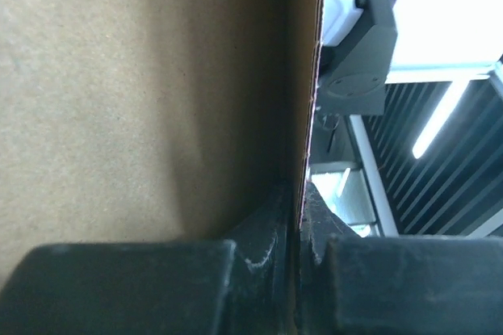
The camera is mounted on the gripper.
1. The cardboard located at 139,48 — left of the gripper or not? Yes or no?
yes
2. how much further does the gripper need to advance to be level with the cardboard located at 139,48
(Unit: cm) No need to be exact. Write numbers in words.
two centimetres
